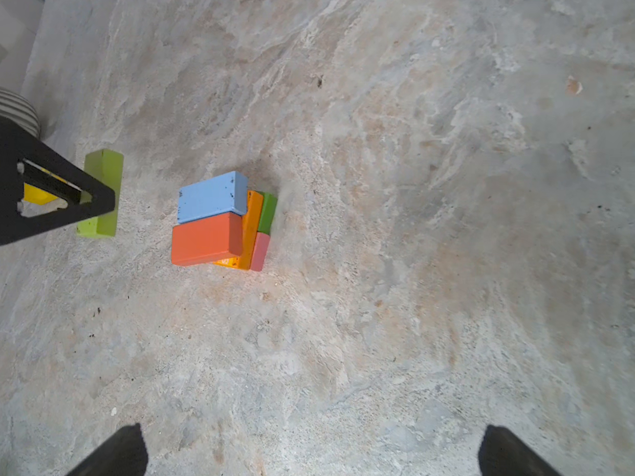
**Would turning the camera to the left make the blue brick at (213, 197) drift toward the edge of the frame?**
no

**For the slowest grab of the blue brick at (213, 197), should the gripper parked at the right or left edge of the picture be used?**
right

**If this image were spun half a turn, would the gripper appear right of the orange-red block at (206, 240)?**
no

